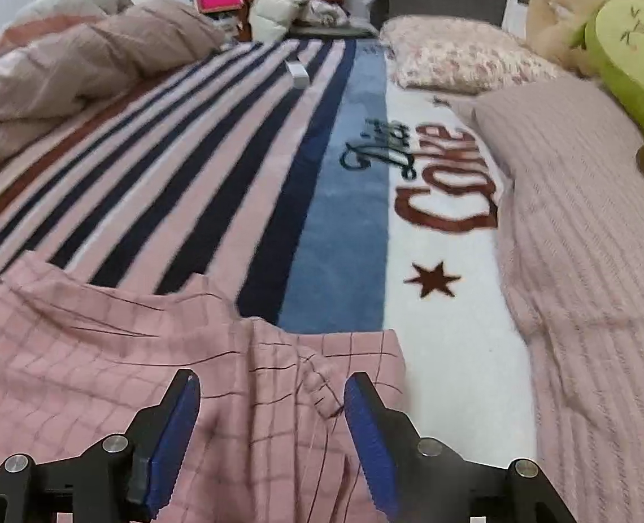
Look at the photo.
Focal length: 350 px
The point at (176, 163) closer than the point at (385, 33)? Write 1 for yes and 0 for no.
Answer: 1
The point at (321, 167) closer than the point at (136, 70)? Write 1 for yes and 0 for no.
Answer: 1
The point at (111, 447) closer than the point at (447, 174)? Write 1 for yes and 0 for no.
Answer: 1
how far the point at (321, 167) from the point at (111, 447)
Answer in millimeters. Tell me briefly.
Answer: Estimated: 324 mm.
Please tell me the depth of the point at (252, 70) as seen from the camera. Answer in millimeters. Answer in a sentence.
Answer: I'd estimate 658 mm.
